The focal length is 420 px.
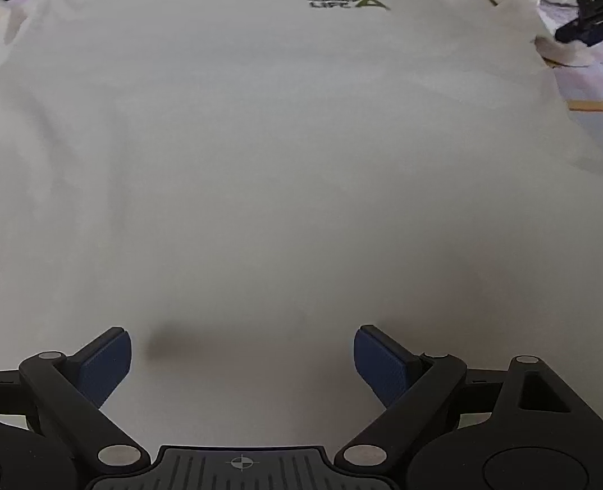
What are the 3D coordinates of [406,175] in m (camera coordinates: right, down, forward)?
(0.058, -0.038, 0.225)

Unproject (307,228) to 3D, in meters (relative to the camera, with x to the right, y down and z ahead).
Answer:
(0.003, -0.008, 0.202)

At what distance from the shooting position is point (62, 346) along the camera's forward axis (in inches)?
6.24

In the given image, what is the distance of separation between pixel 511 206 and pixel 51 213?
255mm

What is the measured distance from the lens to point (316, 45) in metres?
0.30

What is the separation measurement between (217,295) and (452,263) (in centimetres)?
11.2

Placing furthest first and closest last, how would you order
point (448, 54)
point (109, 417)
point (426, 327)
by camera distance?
point (448, 54)
point (426, 327)
point (109, 417)

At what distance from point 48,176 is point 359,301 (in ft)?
0.60

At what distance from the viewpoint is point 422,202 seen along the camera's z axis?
0.22 meters

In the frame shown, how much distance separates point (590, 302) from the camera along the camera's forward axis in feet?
0.62

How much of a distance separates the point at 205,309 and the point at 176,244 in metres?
0.04

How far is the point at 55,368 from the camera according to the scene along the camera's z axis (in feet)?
0.29

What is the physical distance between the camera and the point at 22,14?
33.8cm

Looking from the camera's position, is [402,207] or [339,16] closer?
[402,207]

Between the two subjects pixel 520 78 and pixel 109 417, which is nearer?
pixel 109 417

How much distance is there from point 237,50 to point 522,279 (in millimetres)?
244

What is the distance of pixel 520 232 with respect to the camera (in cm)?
21.0

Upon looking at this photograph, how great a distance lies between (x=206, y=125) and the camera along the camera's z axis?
23.8 cm

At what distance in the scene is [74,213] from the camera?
19.7cm

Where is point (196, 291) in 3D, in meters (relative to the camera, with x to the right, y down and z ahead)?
(-0.045, 0.021, 0.179)

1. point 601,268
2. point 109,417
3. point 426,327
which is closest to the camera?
point 109,417

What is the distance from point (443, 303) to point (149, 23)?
0.32 metres

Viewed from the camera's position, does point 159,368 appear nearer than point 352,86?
Yes
